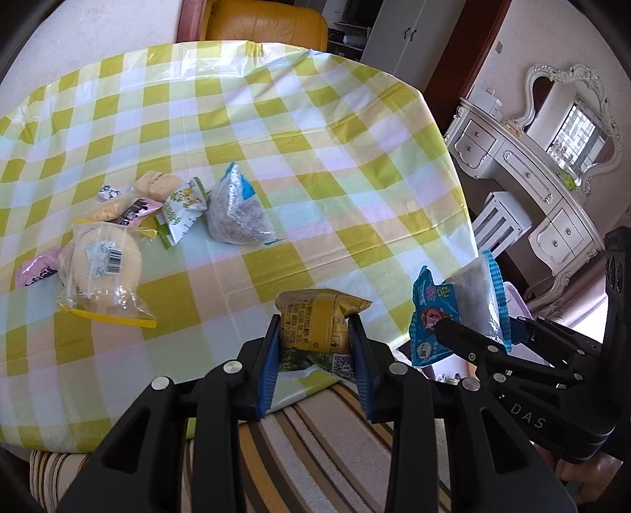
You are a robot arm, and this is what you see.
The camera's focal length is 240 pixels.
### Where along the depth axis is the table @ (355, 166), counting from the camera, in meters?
I'd say 0.373 m.

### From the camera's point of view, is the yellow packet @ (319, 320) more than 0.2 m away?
No

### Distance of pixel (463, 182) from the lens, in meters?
About 1.575 m from the camera.

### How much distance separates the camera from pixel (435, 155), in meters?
I'd estimate 0.329 m.

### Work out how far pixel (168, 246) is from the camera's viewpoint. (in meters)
It's 0.210 m away.

